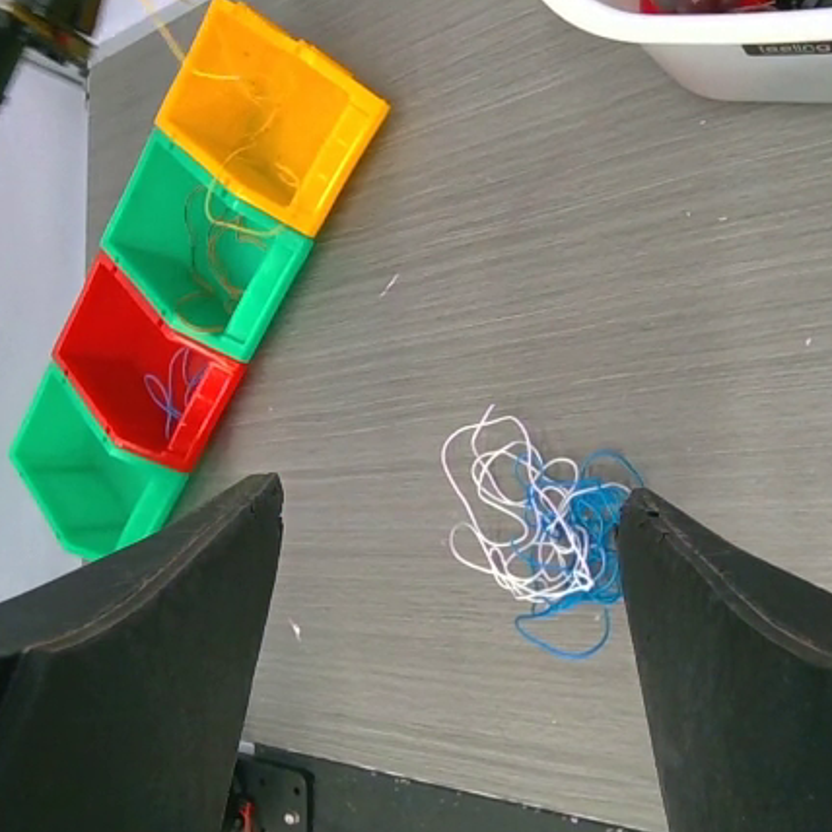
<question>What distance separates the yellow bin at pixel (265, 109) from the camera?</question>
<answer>It's roughly 68.6cm from the lens.</answer>
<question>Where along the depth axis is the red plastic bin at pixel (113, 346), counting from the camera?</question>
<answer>Close to 74.1cm.</answer>
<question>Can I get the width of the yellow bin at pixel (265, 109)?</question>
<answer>About 12.0cm.</answer>
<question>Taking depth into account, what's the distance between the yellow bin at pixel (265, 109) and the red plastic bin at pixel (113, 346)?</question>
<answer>Approximately 27.1cm.</answer>
